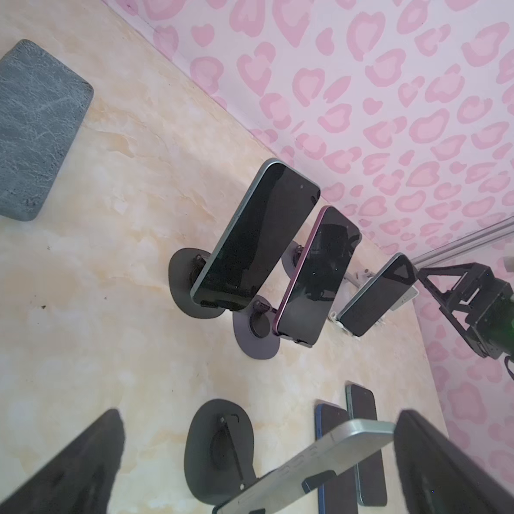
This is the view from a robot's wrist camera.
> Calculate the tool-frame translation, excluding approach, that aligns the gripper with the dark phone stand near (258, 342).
right: 4 millimetres, down: 168 millimetres
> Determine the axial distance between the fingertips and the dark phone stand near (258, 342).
roughly 228 millimetres
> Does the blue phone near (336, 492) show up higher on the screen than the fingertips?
no
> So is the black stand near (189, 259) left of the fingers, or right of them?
left
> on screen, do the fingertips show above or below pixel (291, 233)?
below
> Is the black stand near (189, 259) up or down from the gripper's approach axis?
down
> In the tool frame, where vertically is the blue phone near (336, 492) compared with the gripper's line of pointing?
down: 313 millimetres
